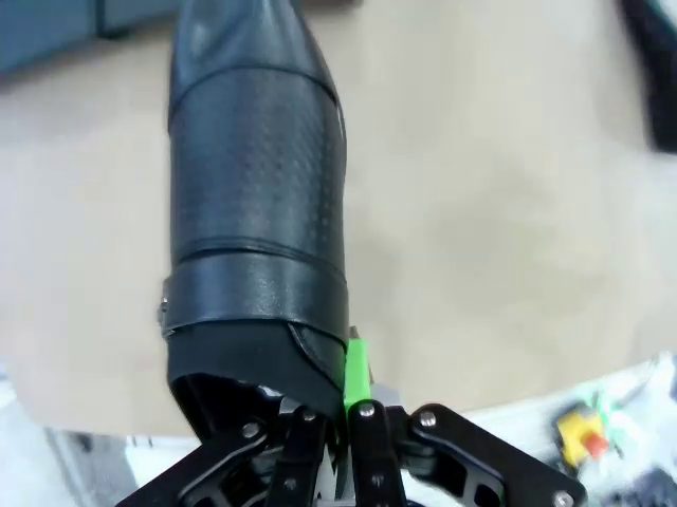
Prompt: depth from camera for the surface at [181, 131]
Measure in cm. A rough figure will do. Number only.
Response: 12

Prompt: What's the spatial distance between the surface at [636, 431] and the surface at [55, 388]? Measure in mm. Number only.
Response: 890

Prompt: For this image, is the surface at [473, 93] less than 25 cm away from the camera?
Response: No.

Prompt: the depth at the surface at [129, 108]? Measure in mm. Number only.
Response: 303

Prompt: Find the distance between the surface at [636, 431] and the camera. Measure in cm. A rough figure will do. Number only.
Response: 49

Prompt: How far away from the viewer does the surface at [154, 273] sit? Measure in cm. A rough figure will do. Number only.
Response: 33

